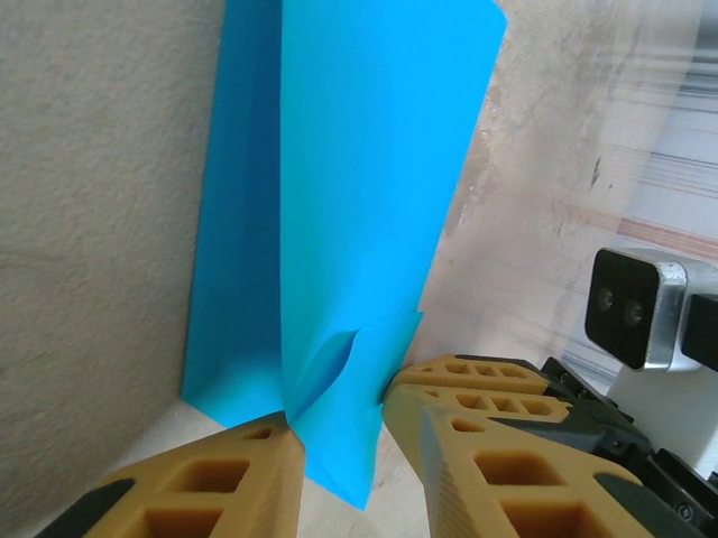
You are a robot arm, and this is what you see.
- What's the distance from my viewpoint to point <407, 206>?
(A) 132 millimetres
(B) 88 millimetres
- (A)
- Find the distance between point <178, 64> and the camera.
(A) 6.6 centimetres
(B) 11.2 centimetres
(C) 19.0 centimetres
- (A)
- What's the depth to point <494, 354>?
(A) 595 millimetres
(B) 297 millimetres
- (B)
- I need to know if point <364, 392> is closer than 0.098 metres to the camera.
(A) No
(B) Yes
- (A)
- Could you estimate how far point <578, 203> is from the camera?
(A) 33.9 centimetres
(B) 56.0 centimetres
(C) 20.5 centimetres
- (A)
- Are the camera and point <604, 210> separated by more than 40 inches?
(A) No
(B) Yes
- (A)
